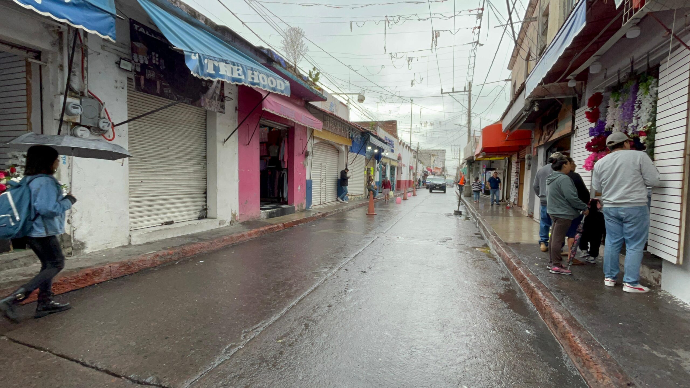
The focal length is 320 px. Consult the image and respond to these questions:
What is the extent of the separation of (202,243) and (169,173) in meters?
1.86

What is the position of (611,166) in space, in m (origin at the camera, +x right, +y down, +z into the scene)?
(3.16, -0.33, 3.86)

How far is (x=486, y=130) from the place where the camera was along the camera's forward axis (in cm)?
1395

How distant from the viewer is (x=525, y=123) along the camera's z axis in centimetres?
1151

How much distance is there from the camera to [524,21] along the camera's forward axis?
7.64 metres

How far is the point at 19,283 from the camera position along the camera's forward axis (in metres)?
3.71

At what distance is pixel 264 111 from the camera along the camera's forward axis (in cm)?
927

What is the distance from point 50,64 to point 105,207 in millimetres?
2192

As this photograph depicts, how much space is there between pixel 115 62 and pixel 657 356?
7.67 m

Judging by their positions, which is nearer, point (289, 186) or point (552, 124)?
point (552, 124)

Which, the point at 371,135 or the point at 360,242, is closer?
the point at 360,242

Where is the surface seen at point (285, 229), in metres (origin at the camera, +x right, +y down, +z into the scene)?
(-1.66, 0.98, 8.99)

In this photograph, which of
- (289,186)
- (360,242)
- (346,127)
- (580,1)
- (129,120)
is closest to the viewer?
(580,1)

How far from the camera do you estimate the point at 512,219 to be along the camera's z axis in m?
10.8

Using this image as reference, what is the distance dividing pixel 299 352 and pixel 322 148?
12424 millimetres

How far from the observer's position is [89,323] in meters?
3.08

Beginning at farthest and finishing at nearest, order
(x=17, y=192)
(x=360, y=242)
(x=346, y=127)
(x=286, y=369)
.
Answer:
(x=346, y=127), (x=360, y=242), (x=17, y=192), (x=286, y=369)

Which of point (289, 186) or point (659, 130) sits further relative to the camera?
point (289, 186)

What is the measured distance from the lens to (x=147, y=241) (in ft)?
19.9

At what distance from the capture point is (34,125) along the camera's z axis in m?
4.71

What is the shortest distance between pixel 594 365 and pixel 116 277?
17.9 feet

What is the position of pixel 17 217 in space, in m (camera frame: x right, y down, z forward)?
(-2.94, 0.21, 2.91)

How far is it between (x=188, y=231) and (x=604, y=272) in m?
7.28
